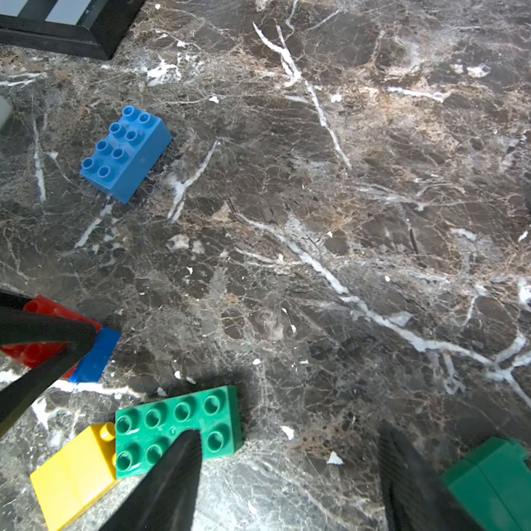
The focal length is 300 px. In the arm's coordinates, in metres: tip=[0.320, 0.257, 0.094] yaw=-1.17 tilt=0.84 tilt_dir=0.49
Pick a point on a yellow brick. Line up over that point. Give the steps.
Yellow brick: at (75, 478)
Where the gripper would land: (300, 423)
Error right in the picture ≈ -0.122 m
Error up in the picture ≈ -0.026 m
Picture right, in the arm's axes = (cos(yaw), sin(yaw)) = (cos(-1.17), sin(-1.17)) = (0.390, -0.921)
Picture up, in the arm's axes = (-sin(yaw), cos(yaw)) = (0.921, 0.390)
Move = error right * picture right + error up * picture up = -0.122 * (0.390, -0.921) + (-0.026) * (0.921, 0.390) = (-0.072, 0.102) m
Goal = tip + move = (0.320, 0.257) + (-0.072, 0.102) = (0.248, 0.359) m
Length of the move = sqrt((-0.072)^2 + 0.102^2) = 0.125 m
Lined up already (within 0.02 m)? 0.125 >= 0.02, so no
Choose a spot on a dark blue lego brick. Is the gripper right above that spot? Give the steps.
Dark blue lego brick: at (90, 369)
Where the gripper would land: (300, 423)
Error right in the picture ≈ -0.124 m
Error up in the picture ≈ 0.027 m
Picture right, in the arm's axes = (cos(yaw), sin(yaw)) = (cos(-1.17), sin(-1.17)) = (0.390, -0.921)
Picture up, in the arm's axes = (-sin(yaw), cos(yaw)) = (0.921, 0.390)
Move = error right * picture right + error up * picture up = -0.124 * (0.390, -0.921) + 0.027 * (0.921, 0.390) = (-0.023, 0.125) m
Goal = tip + move = (0.320, 0.257) + (-0.023, 0.125) = (0.297, 0.382) m
Length of the move = sqrt((-0.023)^2 + 0.125^2) = 0.127 m
Lined up (within 0.02 m)? 0.127 >= 0.02, so no
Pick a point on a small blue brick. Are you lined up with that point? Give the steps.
Small blue brick: at (134, 144)
Where the gripper would land: (300, 423)
Error right in the picture ≈ -0.118 m
Error up in the picture ≈ 0.173 m
Picture right, in the arm's axes = (cos(yaw), sin(yaw)) = (cos(-1.17), sin(-1.17)) = (0.390, -0.921)
Picture up, in the arm's axes = (-sin(yaw), cos(yaw)) = (0.921, 0.390)
Move = error right * picture right + error up * picture up = -0.118 * (0.390, -0.921) + 0.173 * (0.921, 0.390) = (0.113, 0.176) m
Goal = tip + move = (0.320, 0.257) + (0.113, 0.176) = (0.433, 0.433) m
Length of the move = sqrt(0.113^2 + 0.176^2) = 0.209 m
Lined up (within 0.02 m)? 0.209 >= 0.02, so no
